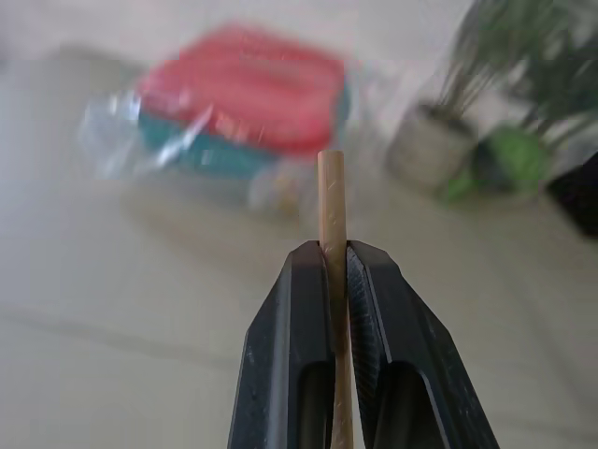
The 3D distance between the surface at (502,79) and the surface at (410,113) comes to 10.1 cm.
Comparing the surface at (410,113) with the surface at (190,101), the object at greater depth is the surface at (410,113).
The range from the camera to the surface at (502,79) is 39.2 cm.
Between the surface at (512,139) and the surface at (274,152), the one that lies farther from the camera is the surface at (512,139).
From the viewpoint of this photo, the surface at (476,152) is 42.7 cm away.
